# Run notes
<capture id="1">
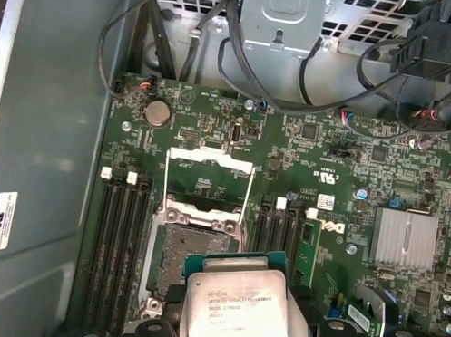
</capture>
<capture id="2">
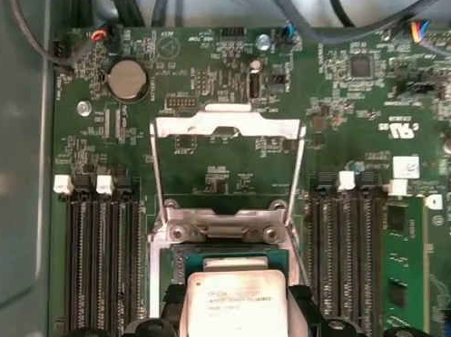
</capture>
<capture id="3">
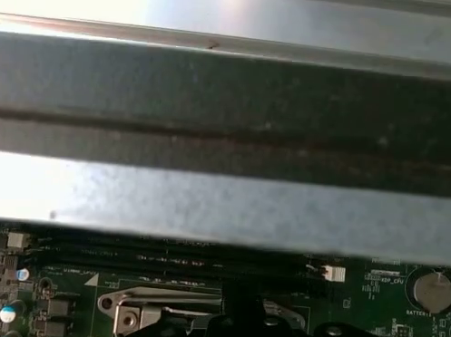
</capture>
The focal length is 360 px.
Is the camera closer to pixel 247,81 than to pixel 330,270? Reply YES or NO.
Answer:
YES.
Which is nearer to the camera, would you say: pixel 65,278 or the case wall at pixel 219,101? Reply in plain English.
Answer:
The case wall at pixel 219,101, it seems.
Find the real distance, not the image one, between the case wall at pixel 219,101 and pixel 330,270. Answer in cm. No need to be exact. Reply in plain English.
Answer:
Straight line: 15 centimeters.
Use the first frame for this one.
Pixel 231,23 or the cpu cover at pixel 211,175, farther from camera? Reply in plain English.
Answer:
The cpu cover at pixel 211,175, it's more distant.
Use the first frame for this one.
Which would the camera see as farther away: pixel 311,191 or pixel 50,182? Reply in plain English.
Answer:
pixel 311,191
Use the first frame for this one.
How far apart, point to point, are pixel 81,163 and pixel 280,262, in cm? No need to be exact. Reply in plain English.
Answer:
Roughly 17 centimeters in a straight line.
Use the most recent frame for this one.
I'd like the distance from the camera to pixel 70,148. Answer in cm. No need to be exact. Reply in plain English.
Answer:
Looks like 3 centimeters.
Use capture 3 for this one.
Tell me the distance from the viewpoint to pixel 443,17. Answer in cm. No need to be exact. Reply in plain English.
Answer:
Pixel 443,17 sits about 22 centimeters away.
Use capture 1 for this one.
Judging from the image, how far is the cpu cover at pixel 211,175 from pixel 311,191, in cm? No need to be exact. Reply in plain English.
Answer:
roughly 8 centimeters
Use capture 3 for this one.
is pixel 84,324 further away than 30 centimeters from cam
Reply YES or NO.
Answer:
NO.
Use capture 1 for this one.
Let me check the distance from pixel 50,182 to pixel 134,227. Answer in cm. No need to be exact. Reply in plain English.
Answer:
I'd say 8 centimeters.
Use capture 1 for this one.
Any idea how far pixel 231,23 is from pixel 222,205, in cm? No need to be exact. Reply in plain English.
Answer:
About 14 centimeters apart.
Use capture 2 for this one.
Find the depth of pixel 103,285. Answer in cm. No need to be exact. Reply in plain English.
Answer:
Around 18 centimeters.
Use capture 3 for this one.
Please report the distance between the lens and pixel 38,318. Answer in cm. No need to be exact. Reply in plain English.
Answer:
Looks like 18 centimeters.
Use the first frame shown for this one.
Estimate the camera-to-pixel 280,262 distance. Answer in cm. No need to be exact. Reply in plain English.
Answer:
About 17 centimeters from the camera.
